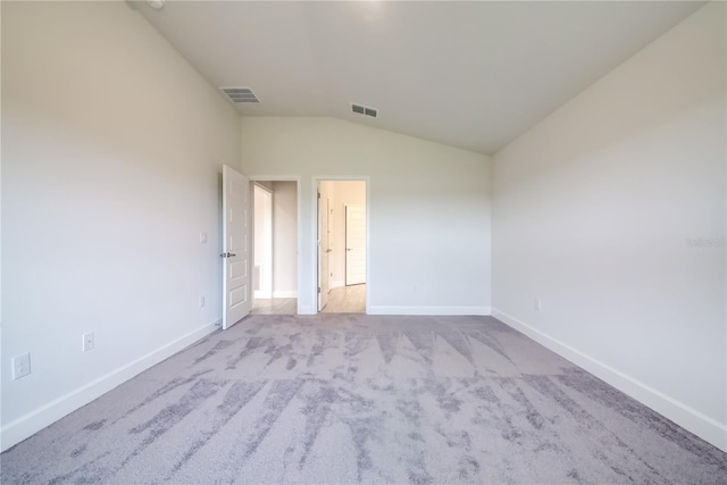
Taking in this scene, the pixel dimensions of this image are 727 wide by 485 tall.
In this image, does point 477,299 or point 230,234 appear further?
point 477,299

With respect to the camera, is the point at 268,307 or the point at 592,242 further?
the point at 268,307

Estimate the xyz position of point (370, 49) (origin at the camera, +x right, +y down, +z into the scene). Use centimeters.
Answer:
(6, -168, 228)

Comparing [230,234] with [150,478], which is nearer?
[150,478]

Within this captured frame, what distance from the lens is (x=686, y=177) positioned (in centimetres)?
151

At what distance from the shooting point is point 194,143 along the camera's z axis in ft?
9.34

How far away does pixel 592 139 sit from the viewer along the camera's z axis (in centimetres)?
214

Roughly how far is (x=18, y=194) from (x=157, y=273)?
1.07 meters

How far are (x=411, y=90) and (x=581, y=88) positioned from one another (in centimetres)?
145

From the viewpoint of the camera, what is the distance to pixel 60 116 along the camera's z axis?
1602mm

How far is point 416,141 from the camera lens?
390 cm

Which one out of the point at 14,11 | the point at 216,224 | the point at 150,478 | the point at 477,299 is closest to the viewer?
the point at 150,478

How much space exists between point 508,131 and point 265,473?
3726 millimetres

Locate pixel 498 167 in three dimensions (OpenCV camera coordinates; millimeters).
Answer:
(1898, -1057, 3701)

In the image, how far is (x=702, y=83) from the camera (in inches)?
56.8

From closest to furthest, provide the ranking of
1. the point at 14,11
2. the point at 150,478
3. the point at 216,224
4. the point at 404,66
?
the point at 150,478 → the point at 14,11 → the point at 404,66 → the point at 216,224

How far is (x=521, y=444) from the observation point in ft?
4.52

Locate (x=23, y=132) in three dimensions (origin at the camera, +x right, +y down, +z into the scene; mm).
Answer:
(-1847, -598, 1425)

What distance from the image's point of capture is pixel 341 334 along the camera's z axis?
10.0 feet

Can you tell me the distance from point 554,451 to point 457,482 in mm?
582

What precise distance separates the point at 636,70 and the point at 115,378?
4.26 metres

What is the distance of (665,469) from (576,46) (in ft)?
8.15

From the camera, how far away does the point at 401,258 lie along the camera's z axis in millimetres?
3912
